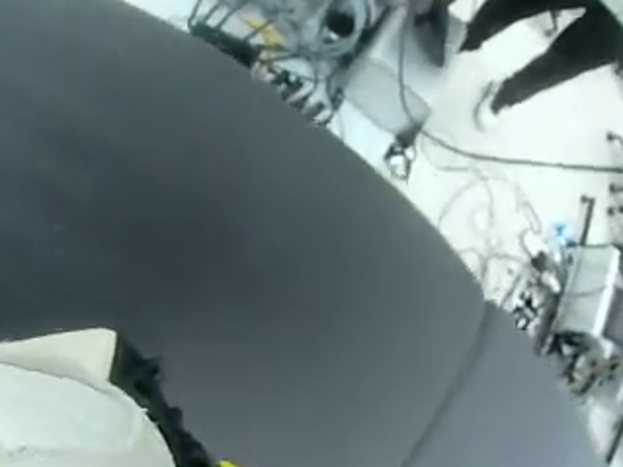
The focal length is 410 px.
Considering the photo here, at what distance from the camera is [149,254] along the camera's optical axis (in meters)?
0.32

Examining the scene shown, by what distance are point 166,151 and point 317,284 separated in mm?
179

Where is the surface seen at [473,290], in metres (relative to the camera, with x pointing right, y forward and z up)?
(0.196, 0.464, -0.057)

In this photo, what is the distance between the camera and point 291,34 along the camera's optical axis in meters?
1.12

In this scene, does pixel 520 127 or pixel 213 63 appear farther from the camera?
pixel 520 127

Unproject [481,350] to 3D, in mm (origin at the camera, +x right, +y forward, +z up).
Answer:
(216, 464, -129)

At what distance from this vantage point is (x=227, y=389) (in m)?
0.33

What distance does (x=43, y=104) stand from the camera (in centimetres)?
29.7

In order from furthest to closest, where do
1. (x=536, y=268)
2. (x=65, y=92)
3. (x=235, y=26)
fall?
1. (x=536, y=268)
2. (x=235, y=26)
3. (x=65, y=92)

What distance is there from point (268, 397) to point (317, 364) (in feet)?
0.18

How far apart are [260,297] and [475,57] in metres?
1.74

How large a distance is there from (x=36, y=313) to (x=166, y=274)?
11.6 centimetres

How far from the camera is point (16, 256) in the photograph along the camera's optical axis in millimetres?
274

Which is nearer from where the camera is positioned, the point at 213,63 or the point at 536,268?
the point at 213,63

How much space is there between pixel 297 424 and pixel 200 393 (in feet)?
0.33

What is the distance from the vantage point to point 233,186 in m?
0.36

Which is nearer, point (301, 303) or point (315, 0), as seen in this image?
point (301, 303)

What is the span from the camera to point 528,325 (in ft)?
5.12

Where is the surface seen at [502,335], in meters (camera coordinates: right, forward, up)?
(0.254, 0.483, -0.114)

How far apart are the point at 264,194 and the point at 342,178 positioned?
3.26 inches

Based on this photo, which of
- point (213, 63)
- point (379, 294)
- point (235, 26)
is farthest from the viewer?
point (235, 26)

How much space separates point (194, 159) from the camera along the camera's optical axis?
345 mm

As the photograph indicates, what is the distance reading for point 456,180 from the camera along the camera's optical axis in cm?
148.3
